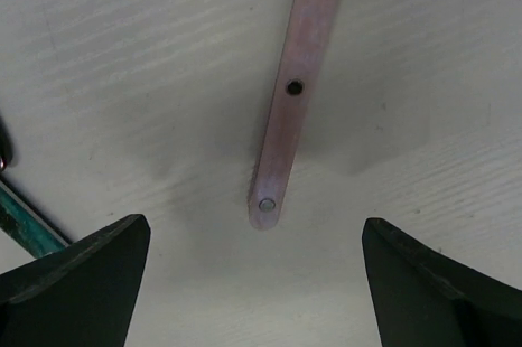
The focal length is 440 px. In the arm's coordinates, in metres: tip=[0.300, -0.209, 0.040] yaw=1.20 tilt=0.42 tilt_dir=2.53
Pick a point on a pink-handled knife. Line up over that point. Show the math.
Pink-handled knife: at (291, 84)
Spot straight below the gripper: (251, 201)
Error right in the image: about 0.014 m
Error up in the image: about 0.045 m
Image right, in the arm's axes = (cos(yaw), sin(yaw)) = (cos(1.20), sin(1.20)) = (0.362, 0.932)
Image up, in the arm's axes = (-sin(yaw), cos(yaw)) = (-0.932, 0.362)
Move = error right * image right + error up * image up = 0.014 * (0.362, 0.932) + 0.045 * (-0.932, 0.362) = (-0.037, 0.029) m
New position = tip + move = (0.300, -0.209) + (-0.037, 0.029) = (0.263, -0.180) m
Distance to move = sqrt((-0.037)^2 + 0.029^2) = 0.047 m
Lined up already (within 0.02 m)? 0.047 >= 0.02, so no
